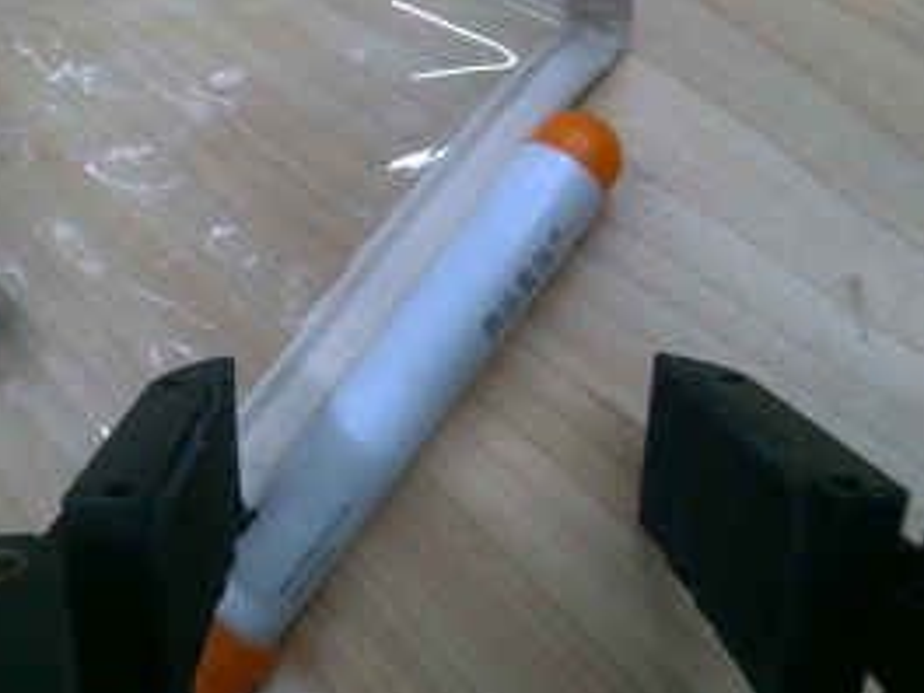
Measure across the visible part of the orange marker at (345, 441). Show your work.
Physical size ~ 1.4 cm
Edge pixels: (316, 420), (398, 480)
Size in pixels = sqrt((398 - 316)**2 + (480 - 420)**2) = 102 px
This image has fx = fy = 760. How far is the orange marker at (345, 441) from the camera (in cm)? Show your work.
Depth = focal length * physical size / size in pixels = 760 * 1.4 / 102 = 10.4 cm
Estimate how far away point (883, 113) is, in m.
0.12
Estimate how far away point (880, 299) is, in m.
0.11
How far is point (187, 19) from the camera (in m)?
0.14
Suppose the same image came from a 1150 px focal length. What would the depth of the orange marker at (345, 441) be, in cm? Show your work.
Depth = focal length * physical size / size in pixels = 1150 * 1.4 / 102 = 15.8 cm
